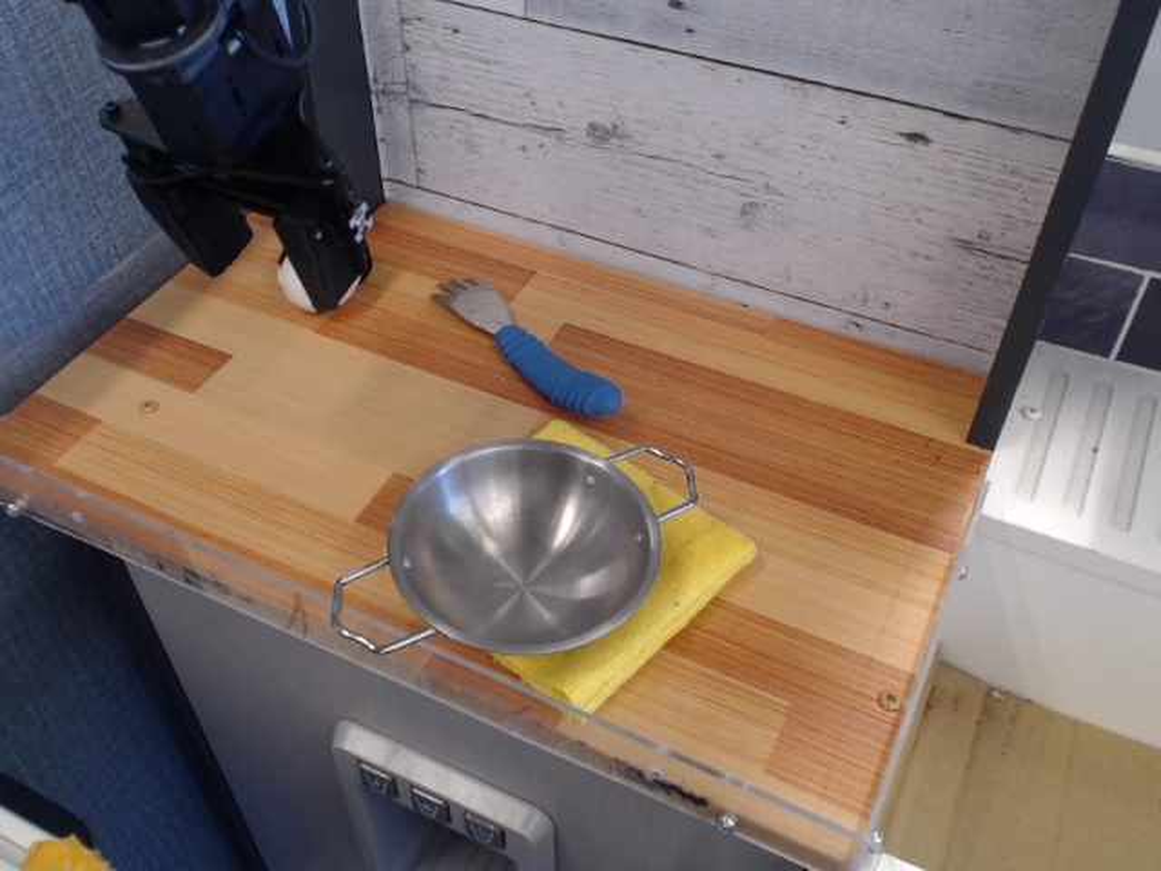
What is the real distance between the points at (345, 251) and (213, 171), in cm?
5.7
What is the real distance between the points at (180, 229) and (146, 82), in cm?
8.5
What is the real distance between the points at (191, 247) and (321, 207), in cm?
7.5
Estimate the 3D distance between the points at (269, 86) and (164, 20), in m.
0.05
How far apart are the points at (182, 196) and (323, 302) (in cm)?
6.4
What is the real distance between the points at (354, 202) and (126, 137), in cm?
8.4
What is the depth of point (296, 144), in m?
0.37
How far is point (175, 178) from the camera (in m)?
0.40
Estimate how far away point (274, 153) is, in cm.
36.6
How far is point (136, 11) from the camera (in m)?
0.32
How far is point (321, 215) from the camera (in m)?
0.37
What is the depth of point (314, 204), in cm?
36.7
